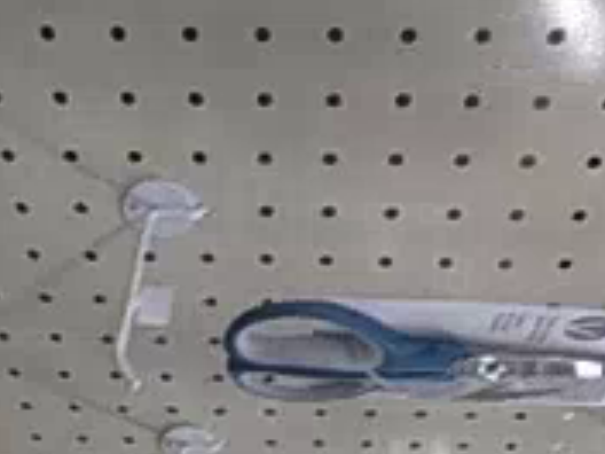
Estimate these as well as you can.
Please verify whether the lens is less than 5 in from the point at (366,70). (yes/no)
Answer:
no
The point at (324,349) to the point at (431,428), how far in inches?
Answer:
approx 7.6 in
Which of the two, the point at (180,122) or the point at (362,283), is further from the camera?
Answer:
The point at (362,283), by depth.
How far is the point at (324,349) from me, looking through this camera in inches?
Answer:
Approximately 10.9 in.
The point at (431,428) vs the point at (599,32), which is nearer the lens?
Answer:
That would be the point at (599,32).
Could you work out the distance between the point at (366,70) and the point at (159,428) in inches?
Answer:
About 10.2 in apart.
